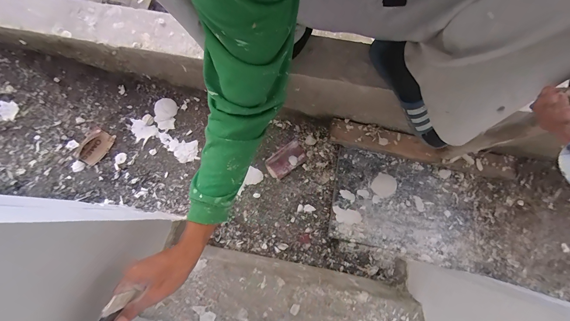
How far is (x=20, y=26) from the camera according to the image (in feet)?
2.133

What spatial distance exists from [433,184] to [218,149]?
680 mm

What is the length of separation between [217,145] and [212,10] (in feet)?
0.662

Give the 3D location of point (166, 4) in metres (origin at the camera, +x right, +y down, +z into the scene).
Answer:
(-0.133, -0.175, 0.291)

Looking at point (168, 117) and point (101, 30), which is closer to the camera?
point (101, 30)

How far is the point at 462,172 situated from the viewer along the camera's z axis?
799 millimetres

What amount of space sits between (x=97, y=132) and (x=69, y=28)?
0.920 ft

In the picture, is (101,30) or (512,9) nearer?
(512,9)

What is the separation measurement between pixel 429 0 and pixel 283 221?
2.022 ft

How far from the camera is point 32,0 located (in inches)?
25.17

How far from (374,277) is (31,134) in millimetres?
1077

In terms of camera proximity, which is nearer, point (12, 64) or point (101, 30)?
point (101, 30)

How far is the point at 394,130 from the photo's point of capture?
0.791 metres

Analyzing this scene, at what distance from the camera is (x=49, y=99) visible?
31.26 inches

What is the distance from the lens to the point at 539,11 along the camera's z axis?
0.249m

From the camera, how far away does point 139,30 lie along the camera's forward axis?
0.645 metres

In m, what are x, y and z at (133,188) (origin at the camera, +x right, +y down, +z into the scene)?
(-0.448, 0.082, 0.770)

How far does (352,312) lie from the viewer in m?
0.536

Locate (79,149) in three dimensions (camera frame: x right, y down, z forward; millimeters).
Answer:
(-604, -33, 768)

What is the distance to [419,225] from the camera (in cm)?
74.7

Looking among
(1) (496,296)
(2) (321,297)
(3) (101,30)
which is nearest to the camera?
(1) (496,296)

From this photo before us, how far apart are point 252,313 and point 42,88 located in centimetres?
89.3

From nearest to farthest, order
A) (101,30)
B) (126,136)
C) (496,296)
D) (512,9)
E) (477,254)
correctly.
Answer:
(512,9), (496,296), (101,30), (477,254), (126,136)
